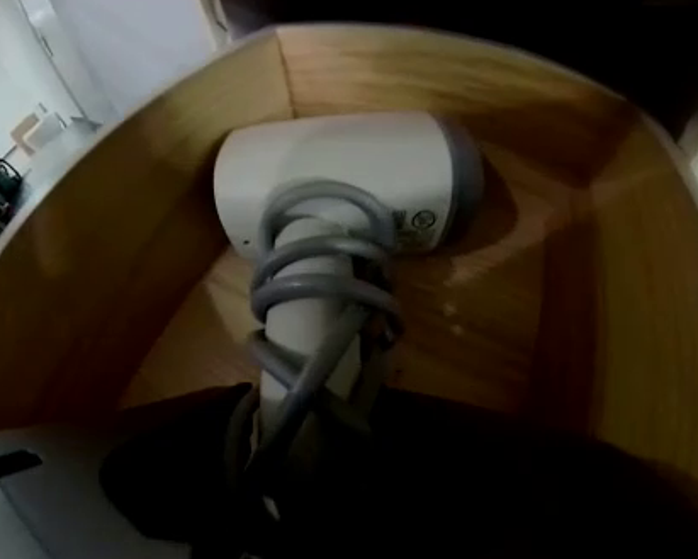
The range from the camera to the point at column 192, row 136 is 9.7 cm.
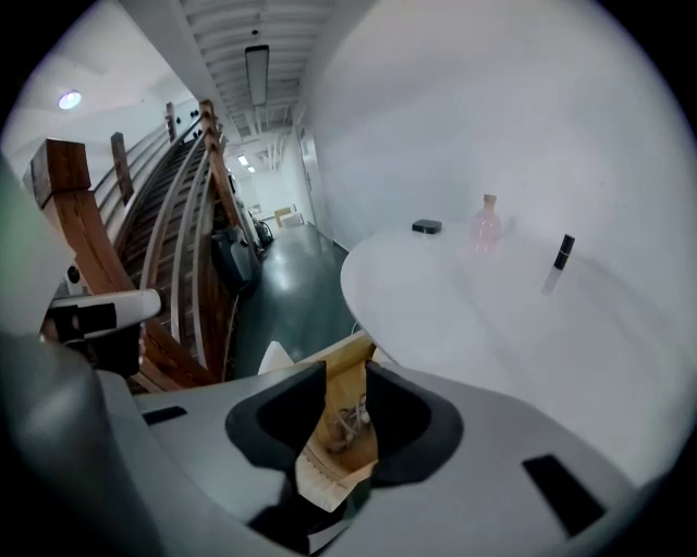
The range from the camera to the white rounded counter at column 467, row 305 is 18.7 cm.
